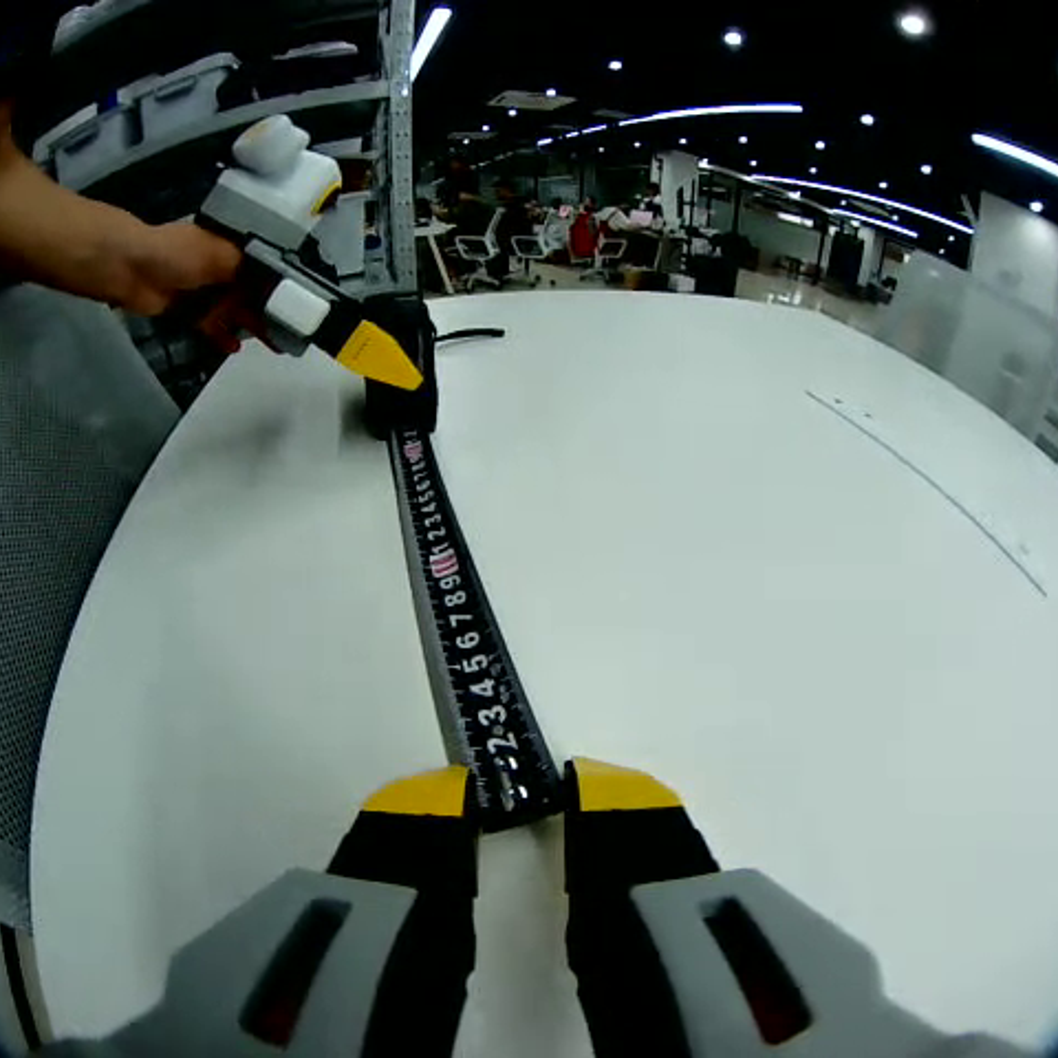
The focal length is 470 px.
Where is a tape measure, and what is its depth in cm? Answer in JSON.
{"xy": [486, 715], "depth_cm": 13.1}
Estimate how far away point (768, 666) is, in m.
0.160
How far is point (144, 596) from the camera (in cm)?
17.6
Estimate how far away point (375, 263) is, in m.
1.263
